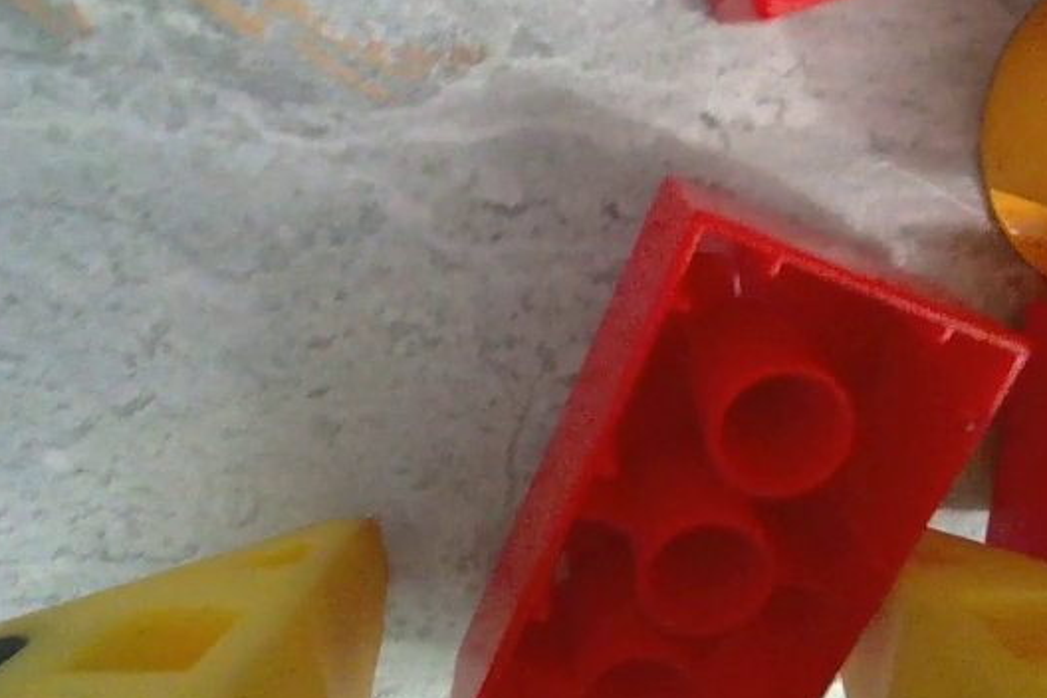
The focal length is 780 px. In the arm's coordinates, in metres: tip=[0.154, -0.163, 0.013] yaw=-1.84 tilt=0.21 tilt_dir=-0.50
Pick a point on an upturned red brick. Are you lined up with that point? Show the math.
Upturned red brick: at (740, 524)
Spot straight below the gripper: (601, 559)
Offset right in the image ≈ 0.011 m
Offset up in the image ≈ 0.017 m
Image right, in the arm's axes = (cos(yaw), sin(yaw)) = (cos(-1.84), sin(-1.84)) = (-0.266, -0.964)
Image up, in the arm's axes = (-sin(yaw), cos(yaw)) = (0.964, -0.266)
Move = offset right × image right + offset up × image up = 0.011 × (-0.266, -0.964) + 0.017 × (0.964, -0.266) = (0.013, -0.015) m
Goal = tip + move = (0.154, -0.163) + (0.013, -0.015) = (0.167, -0.178) m
Length of the move = √(0.013² + (-0.015)²) = 0.01985 m
Lined up (within 0.02 m)? 0.01985 < 0.02, so yes
